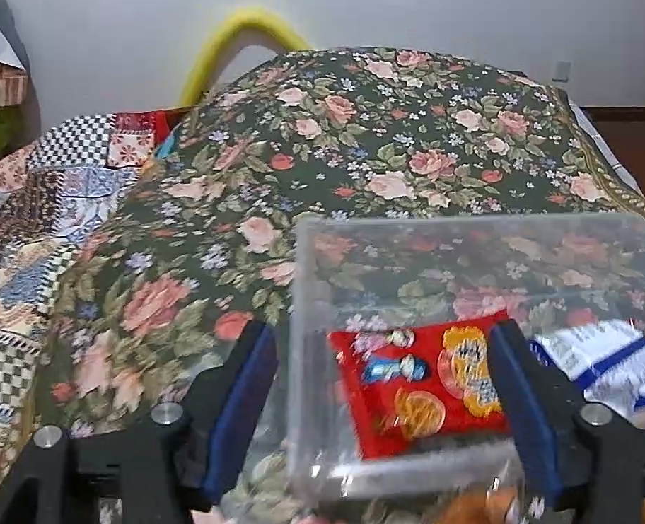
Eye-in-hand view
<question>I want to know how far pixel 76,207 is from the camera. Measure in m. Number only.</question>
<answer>0.826</answer>
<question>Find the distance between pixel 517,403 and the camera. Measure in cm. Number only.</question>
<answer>8.9</answer>
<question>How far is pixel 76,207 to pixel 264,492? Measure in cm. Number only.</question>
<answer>81.3</answer>
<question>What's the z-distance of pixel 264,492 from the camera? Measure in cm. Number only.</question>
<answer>22.9</answer>
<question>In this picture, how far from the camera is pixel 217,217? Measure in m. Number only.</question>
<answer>0.443</answer>
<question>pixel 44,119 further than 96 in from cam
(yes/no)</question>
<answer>No</answer>
